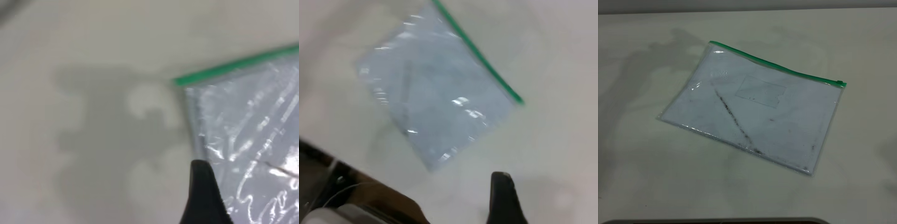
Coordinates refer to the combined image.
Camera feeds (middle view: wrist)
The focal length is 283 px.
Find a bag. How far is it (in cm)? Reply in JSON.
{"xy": [434, 88], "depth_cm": 60.5}
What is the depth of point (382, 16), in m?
0.655
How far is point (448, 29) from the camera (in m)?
0.628
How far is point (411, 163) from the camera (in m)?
0.591
